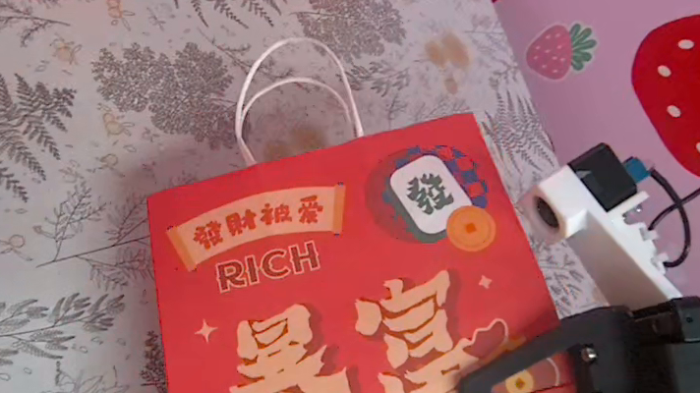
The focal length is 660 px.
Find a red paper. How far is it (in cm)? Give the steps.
Position in the image: (344, 267)
Edges: (162, 336), (527, 243)
Span in the image = sqrt((527 - 162)**2 + (336 - 243)**2) = 377 px
Real span ~ 19.2 cm
Distance from the camera = focal length * real span / span in the image = 660 * 19.2 / 377 = 33.6 cm
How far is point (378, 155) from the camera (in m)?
0.361
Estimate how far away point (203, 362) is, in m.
0.325
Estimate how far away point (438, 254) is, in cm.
33.9
